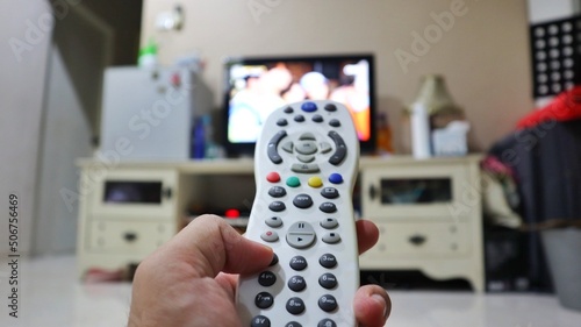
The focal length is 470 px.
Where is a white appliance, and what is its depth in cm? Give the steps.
Location: (150, 113)
Edge pixels: (101, 136), (206, 86)
Size in the image = sqrt((206 - 101)^2 + (136 - 86)^2) = 116 px
Physical size ≈ 55.9 cm
Depth = focal length * physical size / size in the image = 470 * 55.9 / 116 = 226.5 cm
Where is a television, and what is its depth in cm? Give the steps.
Location: (295, 86)
Edge pixels: (223, 101), (374, 84)
Size in the image = sqrt((374 - 223)^2 + (101 - 84)^2) = 152 px
Physical size ≈ 71.6 cm
Depth = focal length * physical size / size in the image = 470 * 71.6 / 152 = 221.4 cm
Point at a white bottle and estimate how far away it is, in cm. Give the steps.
Location: (420, 132)
Edge pixels: (418, 104), (422, 158)
Size in the image = sqrt((422 - 418)^2 + (158 - 104)^2) = 54 px
Physical size ≈ 25.1 cm
Depth = focal length * physical size / size in the image = 470 * 25.1 / 54 = 218.5 cm
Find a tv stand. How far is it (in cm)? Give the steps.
Location: (230, 186)
Edge pixels: (80, 204), (481, 214)
Size in the image = sqrt((481 - 80)^2 + (214 - 204)^2) = 401 px
Physical size ≈ 174.8 cm
Depth = focal length * physical size / size in the image = 470 * 174.8 / 401 = 204.9 cm
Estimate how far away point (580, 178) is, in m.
1.81
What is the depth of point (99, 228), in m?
2.17
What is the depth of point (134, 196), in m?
2.21
